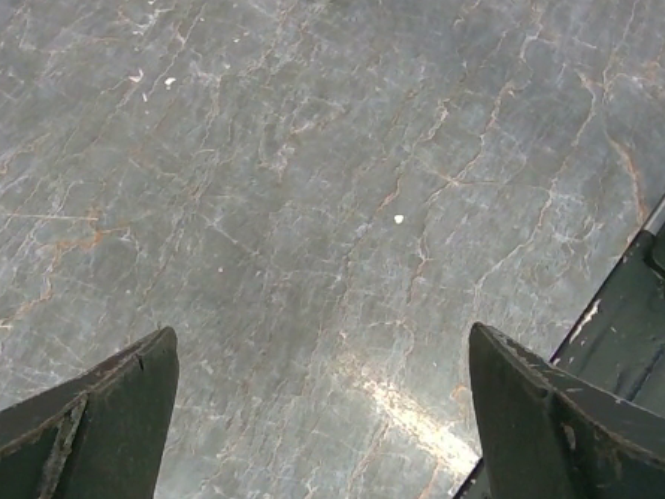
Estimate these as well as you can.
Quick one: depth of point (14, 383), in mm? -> 361 millimetres
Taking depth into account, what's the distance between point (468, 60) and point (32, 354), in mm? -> 402 millimetres
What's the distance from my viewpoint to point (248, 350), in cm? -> 39 centimetres
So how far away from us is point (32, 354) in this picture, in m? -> 0.37 metres
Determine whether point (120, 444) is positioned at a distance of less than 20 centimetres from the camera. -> yes
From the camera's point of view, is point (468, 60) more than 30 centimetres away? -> yes
